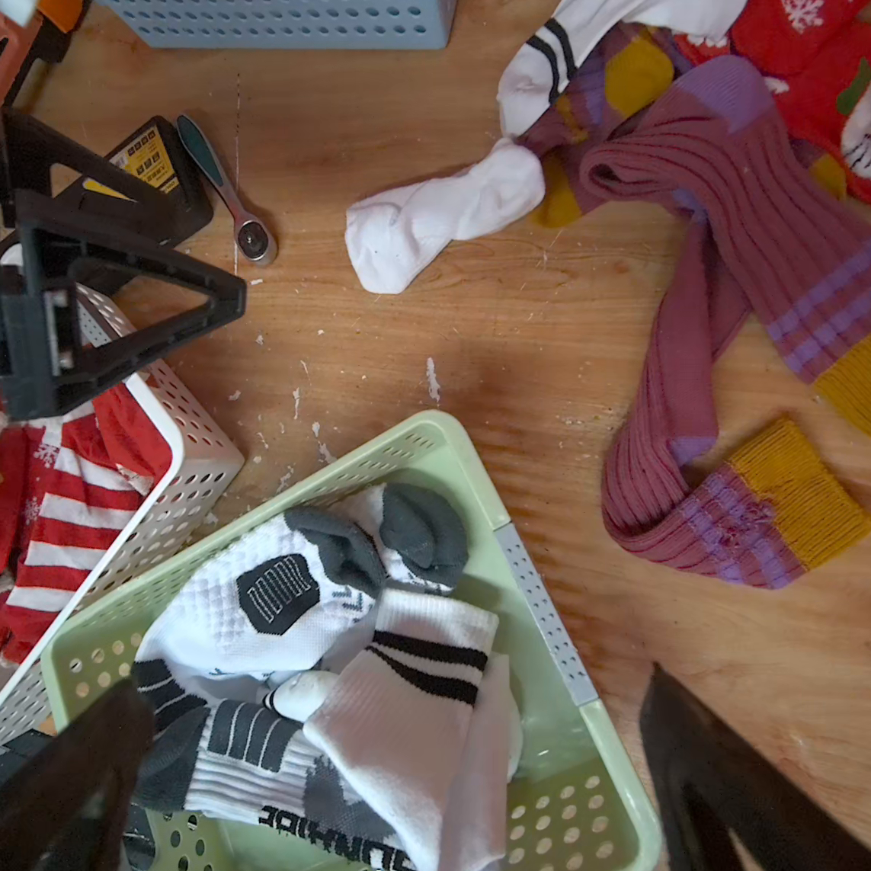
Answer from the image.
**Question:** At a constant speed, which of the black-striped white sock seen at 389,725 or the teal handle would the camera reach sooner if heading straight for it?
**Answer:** the black-striped white sock

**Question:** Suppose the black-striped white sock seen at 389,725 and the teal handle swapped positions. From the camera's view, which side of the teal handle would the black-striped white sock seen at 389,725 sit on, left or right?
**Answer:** left

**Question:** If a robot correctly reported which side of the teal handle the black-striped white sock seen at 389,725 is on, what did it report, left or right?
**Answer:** right

